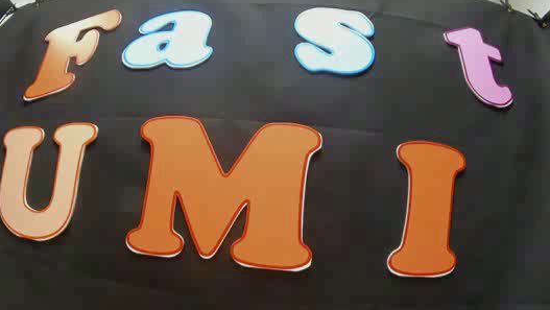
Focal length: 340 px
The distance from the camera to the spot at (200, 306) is 515mm.
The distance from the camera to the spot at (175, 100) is 648mm.
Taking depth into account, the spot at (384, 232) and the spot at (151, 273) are 427mm apart.
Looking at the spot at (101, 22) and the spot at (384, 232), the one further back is the spot at (101, 22).
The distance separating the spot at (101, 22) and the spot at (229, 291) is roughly 810mm.
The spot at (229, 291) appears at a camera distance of 524mm.
